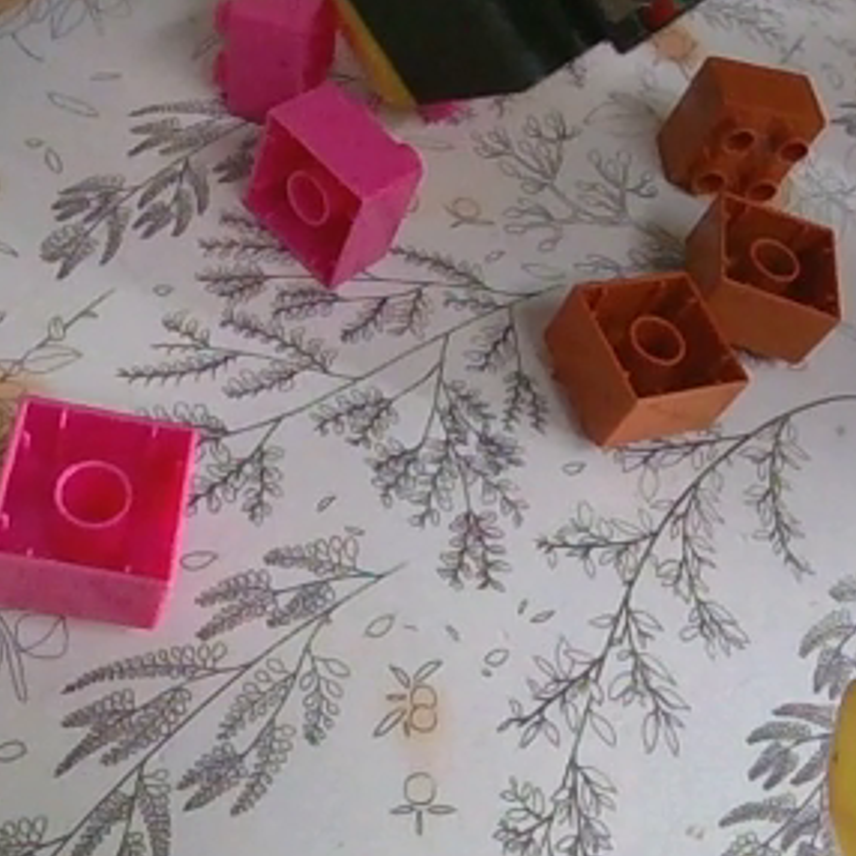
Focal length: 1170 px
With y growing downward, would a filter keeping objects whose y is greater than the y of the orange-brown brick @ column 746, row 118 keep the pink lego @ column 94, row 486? yes
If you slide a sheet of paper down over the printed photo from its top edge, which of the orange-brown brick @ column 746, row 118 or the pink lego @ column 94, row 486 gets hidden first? the orange-brown brick
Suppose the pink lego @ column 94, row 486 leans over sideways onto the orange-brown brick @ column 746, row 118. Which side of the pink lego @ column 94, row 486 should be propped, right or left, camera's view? right
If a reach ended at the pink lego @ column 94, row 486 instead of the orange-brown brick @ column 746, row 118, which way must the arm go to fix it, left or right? right
